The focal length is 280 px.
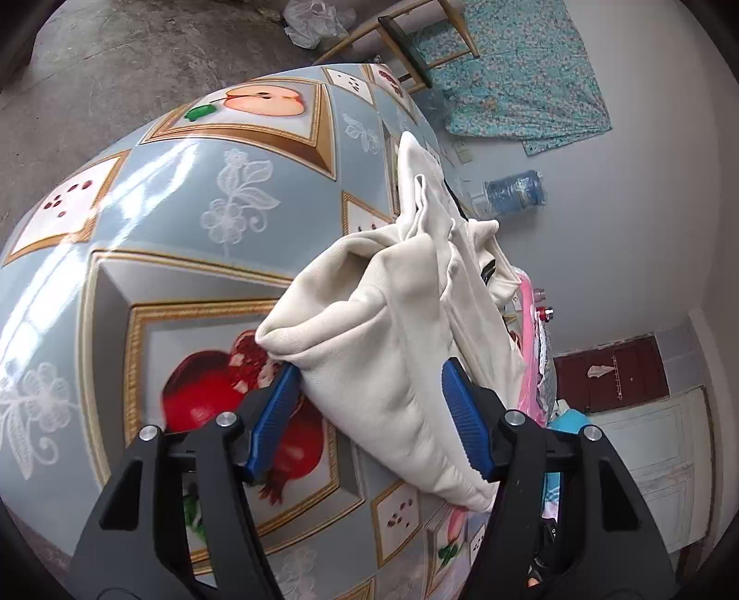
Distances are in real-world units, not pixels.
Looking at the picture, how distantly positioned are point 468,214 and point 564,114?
5.427ft

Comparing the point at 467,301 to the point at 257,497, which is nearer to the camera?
the point at 257,497

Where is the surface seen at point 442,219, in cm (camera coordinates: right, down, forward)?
(7.5, -7.9, 28.8)

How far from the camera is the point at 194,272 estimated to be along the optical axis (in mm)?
98

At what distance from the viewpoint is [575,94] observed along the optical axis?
1.11 m

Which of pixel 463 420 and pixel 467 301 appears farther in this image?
pixel 467 301

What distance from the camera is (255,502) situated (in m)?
0.09

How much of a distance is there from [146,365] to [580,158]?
2.25 meters

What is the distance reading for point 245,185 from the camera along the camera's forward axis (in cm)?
12.4

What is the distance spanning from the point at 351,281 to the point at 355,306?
0.118 ft

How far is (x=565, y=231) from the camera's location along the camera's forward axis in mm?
1829

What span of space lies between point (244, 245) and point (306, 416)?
0.09 m

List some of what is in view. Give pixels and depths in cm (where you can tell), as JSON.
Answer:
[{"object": "blue water bottle", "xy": [515, 191]}, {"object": "fruit-patterned tablecloth", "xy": [208, 207], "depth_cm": 10.7}, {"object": "wall", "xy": [627, 200]}, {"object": "wooden chair", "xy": [407, 33]}, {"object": "cream garment", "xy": [393, 314], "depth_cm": 15.4}]

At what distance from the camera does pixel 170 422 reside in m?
0.08

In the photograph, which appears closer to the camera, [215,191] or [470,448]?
[470,448]

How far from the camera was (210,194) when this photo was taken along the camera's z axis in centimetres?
10.9

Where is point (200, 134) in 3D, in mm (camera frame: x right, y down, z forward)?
(-94, -88, 116)

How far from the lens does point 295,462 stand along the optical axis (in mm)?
114
